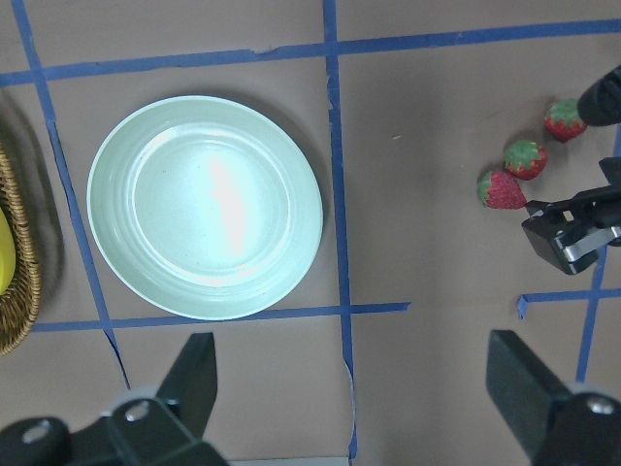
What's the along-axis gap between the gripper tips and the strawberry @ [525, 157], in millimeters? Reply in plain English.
218 mm.
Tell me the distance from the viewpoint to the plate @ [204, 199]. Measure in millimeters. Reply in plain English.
394 mm, roughly.
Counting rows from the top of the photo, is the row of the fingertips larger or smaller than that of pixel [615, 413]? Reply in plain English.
The row number is smaller for the fingertips.
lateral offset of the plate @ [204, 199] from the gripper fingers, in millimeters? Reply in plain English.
About 116 mm left.
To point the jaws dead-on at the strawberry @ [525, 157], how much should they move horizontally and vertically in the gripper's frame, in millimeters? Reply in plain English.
The offset is 147 mm right and 54 mm up.
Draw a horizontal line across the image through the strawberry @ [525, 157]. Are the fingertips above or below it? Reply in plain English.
In the image, the fingertips are below the strawberry @ [525, 157].
